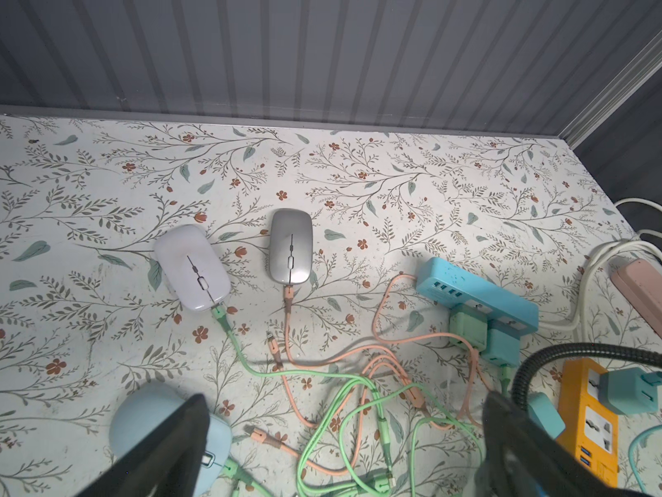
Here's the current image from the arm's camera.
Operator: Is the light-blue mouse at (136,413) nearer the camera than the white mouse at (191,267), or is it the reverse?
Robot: The light-blue mouse
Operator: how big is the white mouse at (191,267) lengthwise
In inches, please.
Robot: About 4.2 in
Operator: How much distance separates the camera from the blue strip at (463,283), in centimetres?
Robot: About 35.5 cm
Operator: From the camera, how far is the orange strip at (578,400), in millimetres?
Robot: About 339 mm
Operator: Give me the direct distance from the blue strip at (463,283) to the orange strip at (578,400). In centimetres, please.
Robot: About 18.8 cm
